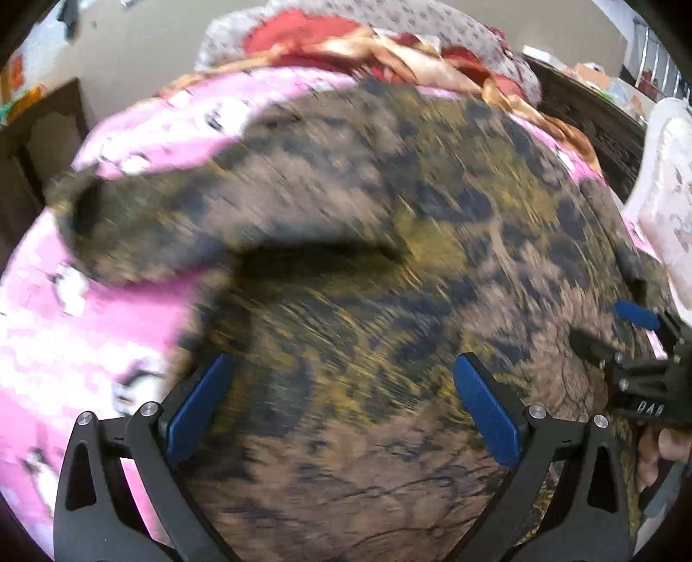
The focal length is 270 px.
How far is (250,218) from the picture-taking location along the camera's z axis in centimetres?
12.8

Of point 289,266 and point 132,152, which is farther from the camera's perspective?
point 132,152

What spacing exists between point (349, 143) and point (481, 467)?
0.22 metres

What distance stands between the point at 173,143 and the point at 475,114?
0.33m

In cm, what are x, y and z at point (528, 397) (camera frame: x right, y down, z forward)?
(9.8, 6.0, 10.6)

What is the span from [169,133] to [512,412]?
0.35 m

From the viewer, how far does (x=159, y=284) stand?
131 millimetres

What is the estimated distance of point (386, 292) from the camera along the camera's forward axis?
13.7cm

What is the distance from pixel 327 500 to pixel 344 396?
4.8 cm

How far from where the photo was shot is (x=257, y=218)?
5.00 inches

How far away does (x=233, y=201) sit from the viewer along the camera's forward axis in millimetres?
147

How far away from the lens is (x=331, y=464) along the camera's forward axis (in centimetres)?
9.2

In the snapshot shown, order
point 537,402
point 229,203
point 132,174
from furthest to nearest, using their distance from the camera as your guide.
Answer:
point 132,174, point 229,203, point 537,402

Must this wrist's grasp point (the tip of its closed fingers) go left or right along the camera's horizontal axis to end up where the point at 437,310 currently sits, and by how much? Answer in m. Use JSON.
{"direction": "right", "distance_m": 0.050}

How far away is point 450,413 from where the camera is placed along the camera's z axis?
0.10 meters

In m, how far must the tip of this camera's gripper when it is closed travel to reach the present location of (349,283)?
0.04

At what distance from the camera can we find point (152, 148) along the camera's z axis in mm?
198

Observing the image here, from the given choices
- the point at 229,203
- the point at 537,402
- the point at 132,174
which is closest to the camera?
the point at 537,402

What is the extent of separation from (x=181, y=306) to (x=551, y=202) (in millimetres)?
318

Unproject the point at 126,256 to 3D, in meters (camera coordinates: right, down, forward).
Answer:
(-0.139, -0.017, 0.130)

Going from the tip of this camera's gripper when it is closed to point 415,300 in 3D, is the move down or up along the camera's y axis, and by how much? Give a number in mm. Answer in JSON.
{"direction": "up", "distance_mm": 26}

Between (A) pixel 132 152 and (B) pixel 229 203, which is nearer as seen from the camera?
(B) pixel 229 203

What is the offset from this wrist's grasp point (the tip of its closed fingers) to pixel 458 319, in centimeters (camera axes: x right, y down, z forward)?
(6.2, -1.5, 0.0)

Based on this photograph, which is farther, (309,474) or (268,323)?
(268,323)

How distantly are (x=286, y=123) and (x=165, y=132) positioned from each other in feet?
0.49

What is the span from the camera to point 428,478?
88 millimetres

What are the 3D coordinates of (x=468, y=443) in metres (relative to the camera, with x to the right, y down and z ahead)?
(0.058, 0.073, 0.096)
